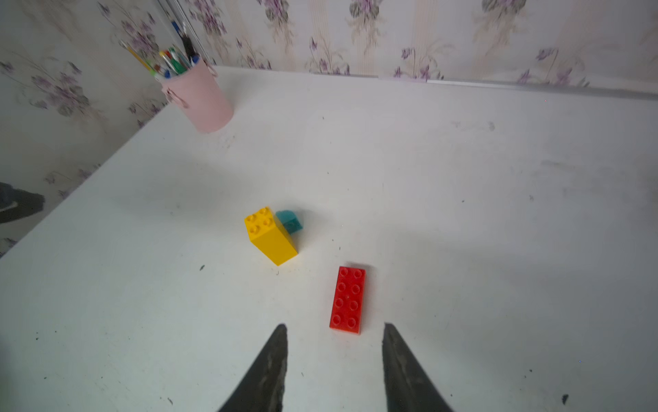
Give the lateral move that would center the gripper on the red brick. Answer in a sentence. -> The left/right gap between the gripper fingers and the red brick measures 1.8 cm right.
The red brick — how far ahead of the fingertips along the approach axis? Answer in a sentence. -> Depth-wise, along the approach, the red brick lies in front of the fingers by 12.8 cm.
